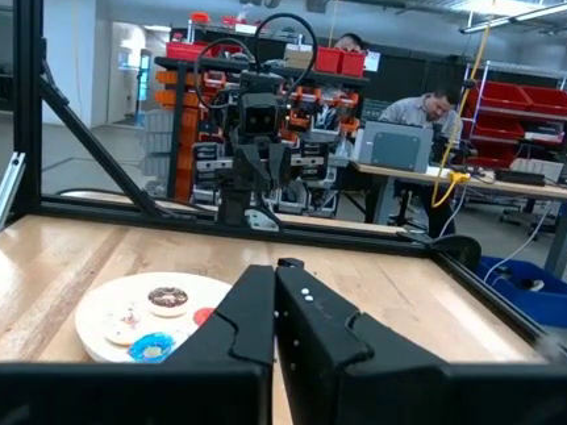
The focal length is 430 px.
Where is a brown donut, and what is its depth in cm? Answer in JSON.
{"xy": [169, 298], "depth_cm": 47.6}
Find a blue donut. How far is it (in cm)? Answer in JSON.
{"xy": [151, 349], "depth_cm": 37.9}
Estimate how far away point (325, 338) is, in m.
0.066
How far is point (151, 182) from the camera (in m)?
2.731
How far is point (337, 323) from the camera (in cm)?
7.1
